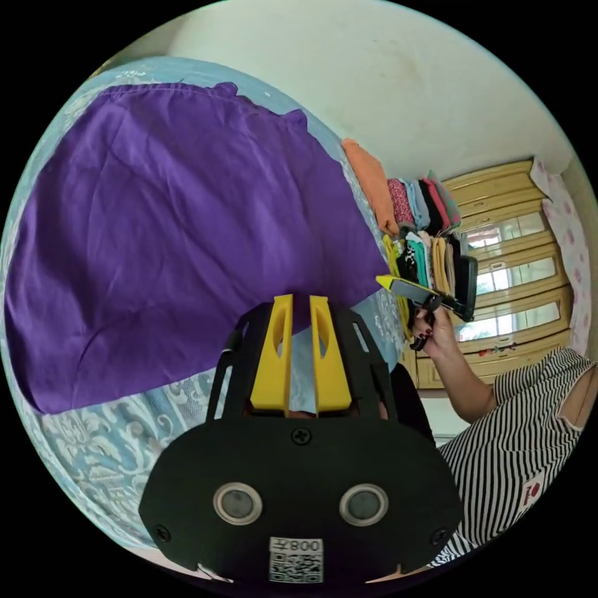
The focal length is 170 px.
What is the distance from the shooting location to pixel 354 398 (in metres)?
0.063

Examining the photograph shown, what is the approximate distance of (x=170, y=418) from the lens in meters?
0.096

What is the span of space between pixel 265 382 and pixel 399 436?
56 mm

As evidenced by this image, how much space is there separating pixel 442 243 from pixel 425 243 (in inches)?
3.38

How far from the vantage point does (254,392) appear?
0.065m

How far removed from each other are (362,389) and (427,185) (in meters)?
1.565

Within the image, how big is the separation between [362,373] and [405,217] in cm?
122.8

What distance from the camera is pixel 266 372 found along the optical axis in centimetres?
7.3

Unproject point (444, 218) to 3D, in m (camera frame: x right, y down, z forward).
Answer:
(1.009, -0.603, 0.902)

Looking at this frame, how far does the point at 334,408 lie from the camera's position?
0.062 metres

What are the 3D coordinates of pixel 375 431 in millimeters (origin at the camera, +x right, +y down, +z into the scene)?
(25, 43, 46)

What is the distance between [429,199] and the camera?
924 millimetres

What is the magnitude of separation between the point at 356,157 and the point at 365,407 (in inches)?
38.70

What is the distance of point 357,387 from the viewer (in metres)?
0.067

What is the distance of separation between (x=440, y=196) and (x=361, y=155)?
0.743m

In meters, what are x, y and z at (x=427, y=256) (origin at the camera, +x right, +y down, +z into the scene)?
(0.526, -0.198, 0.606)

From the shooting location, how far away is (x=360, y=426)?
0.048 meters

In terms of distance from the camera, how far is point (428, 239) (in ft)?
2.003
